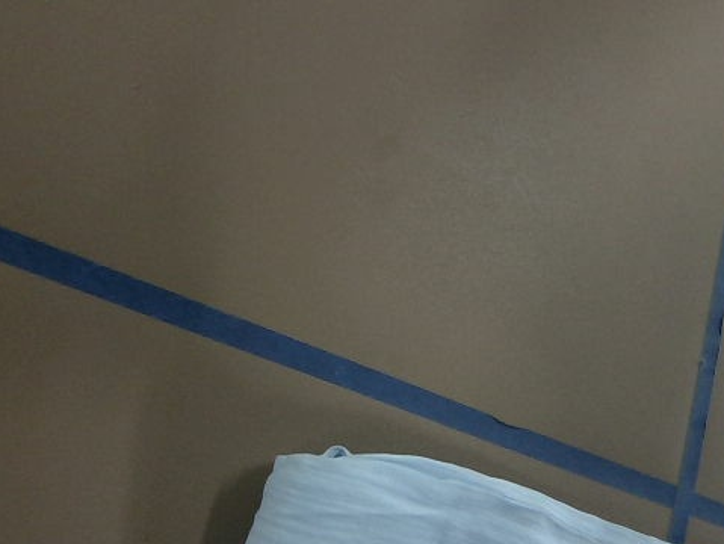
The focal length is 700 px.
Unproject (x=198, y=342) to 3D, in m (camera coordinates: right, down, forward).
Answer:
(-0.053, 0.023, 0.231)

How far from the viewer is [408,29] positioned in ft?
0.91

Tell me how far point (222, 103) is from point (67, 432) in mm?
119

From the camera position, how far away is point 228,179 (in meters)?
0.24

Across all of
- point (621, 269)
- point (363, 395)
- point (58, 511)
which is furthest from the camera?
point (621, 269)

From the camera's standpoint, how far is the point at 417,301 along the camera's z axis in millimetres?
262

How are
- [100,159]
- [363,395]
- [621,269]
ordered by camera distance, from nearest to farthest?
[100,159]
[363,395]
[621,269]

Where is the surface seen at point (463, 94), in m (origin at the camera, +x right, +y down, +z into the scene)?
(0.041, -0.071, 0.283)

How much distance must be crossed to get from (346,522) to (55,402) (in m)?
0.10

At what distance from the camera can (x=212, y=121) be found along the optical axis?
0.24 meters

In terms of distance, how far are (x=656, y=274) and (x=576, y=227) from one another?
0.05 metres

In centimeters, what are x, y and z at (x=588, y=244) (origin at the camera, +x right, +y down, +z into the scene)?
(9.6, -1.2, 29.5)

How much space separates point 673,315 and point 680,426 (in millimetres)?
49

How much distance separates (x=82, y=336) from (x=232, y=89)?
0.10m

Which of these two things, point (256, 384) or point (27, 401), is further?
point (256, 384)

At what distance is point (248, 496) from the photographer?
0.750ft

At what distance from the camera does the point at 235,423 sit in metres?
0.23

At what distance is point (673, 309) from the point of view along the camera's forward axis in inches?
12.08

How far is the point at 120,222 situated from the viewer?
0.23m

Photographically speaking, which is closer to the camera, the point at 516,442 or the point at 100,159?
the point at 100,159

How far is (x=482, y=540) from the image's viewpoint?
0.24 m

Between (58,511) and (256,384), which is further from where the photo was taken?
(256,384)

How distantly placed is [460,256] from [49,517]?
0.541ft
